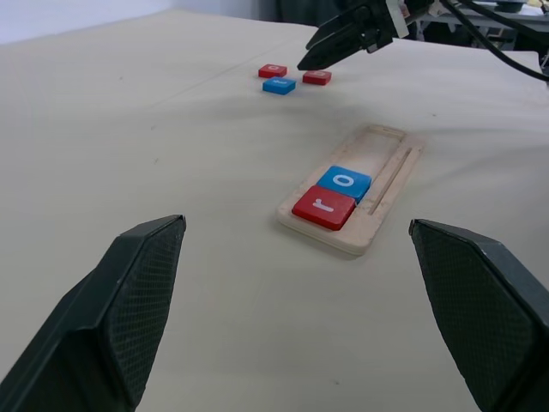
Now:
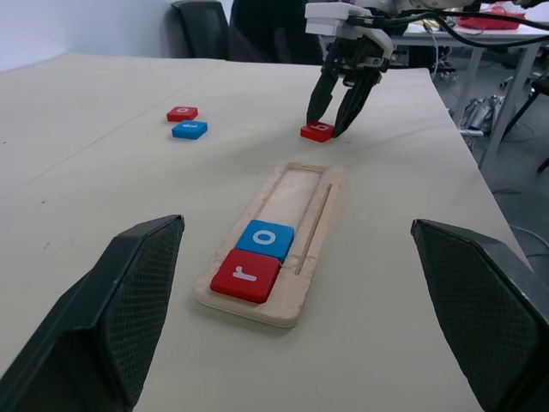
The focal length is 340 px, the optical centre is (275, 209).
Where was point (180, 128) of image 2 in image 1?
[270, 83]
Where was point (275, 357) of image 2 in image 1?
[342, 275]
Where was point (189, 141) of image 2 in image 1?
[277, 95]
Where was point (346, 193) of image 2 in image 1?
[424, 159]
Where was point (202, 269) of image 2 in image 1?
[283, 199]
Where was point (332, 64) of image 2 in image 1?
moved
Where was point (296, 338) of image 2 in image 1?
[362, 265]
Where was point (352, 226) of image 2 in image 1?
[427, 187]
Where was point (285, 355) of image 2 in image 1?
[350, 276]
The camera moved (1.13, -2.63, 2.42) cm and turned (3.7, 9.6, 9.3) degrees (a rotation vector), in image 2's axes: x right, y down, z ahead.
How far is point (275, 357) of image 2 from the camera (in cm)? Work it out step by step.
In image 1: (342, 275)
Lens distortion: small
Corrected for the turn = (342, 275) rotated by (-3.7, -9.6, -9.3) degrees = (296, 289)
Parallax in y = 289 - 357 = -68 px
Pixels from centre = 289 - 209 = 80 px
Depth = (focal length × move down - pixels from centre × move ahead) / parallax = (340 × (-2.63) - 80 × 2.42) / (-68) = (-894.2 - 193.6) / (-68) = -1087.8 / (-68) = 16.0 cm
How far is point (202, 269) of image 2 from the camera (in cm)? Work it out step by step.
In image 1: (283, 199)
Lens distortion: small
Corrected for the turn = (283, 199) rotated by (-3.7, -9.6, -9.3) degrees = (226, 224)
Parallax in y = 224 - 269 = -45 px
Pixels from centre = 224 - 209 = 15 px
Depth = (focal length × move down - pixels from centre × move ahead) / parallax = (340 × (-2.63) - 15 × 2.42) / (-45) = (-894.2 - 36.3) / (-45) = -930.5 / (-45) = 20.7 cm
